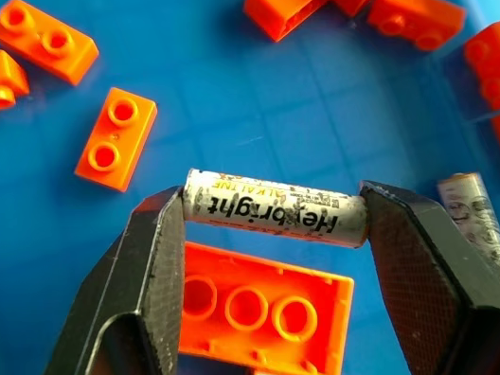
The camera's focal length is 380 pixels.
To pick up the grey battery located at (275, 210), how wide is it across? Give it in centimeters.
Roughly 1.4 cm.
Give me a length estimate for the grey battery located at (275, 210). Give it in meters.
0.049 m end to end.
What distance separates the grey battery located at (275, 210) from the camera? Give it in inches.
The camera is 3.9 in from the grey battery located at (275, 210).
